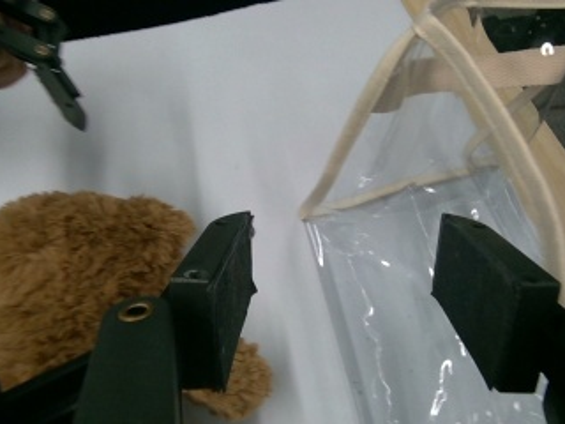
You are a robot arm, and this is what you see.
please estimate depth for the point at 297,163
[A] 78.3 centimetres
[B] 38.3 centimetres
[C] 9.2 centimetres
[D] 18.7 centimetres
B
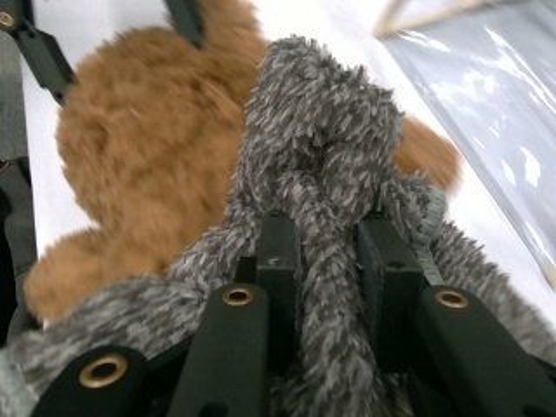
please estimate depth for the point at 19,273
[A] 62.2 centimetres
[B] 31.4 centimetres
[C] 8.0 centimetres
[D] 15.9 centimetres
B
